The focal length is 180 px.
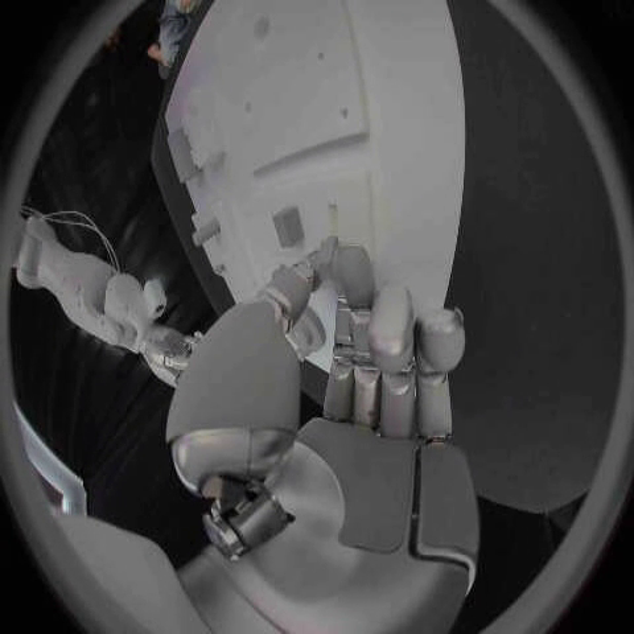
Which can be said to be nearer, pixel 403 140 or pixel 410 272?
pixel 403 140

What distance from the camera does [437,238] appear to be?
0.284 ft

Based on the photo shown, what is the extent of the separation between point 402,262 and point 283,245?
86mm

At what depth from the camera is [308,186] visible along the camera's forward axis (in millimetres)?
110

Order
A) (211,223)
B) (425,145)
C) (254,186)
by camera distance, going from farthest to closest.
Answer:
1. (211,223)
2. (254,186)
3. (425,145)

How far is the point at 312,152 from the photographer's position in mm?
103

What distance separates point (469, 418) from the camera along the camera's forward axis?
0.453ft

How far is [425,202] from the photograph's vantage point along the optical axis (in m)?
0.081

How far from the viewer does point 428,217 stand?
0.276 feet

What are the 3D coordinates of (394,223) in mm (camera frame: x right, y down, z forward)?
(45, -46, 99)

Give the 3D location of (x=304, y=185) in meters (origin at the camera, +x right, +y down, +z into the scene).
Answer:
(-0.011, -0.073, 0.112)

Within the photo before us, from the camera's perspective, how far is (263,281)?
0.232 meters

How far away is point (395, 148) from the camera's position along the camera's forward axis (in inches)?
2.95

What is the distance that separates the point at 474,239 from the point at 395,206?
49 millimetres

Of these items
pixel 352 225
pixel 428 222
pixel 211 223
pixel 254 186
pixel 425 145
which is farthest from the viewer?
pixel 211 223

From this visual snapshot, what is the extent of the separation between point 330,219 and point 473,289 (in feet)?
0.329

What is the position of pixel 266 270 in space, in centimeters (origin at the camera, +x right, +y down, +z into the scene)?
(-6.5, -4.6, 21.1)

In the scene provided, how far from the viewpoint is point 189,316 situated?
878 millimetres

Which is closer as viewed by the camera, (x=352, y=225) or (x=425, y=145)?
(x=425, y=145)

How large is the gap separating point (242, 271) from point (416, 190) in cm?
23.5

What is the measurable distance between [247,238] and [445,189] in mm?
199

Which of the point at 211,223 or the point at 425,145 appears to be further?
the point at 211,223

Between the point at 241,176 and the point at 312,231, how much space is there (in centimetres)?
9.7
